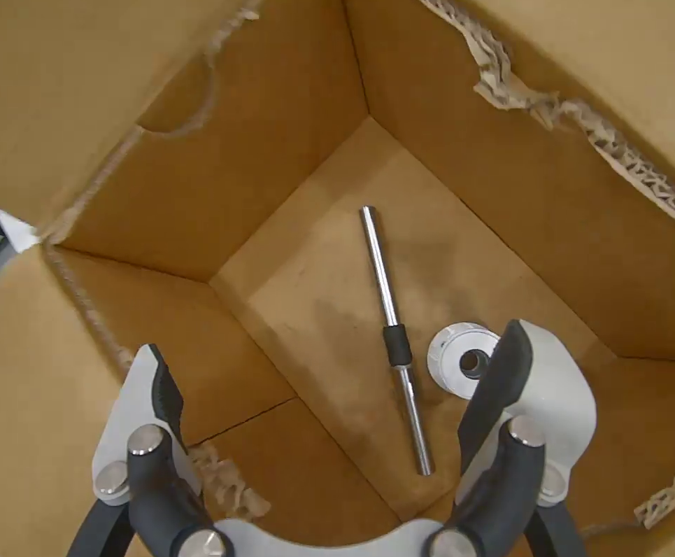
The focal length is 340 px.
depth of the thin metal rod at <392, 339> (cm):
28.3
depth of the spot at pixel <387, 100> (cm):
27.3
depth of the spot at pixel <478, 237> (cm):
29.5
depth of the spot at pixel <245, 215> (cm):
30.6
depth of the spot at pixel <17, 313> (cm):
18.8
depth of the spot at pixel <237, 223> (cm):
30.8
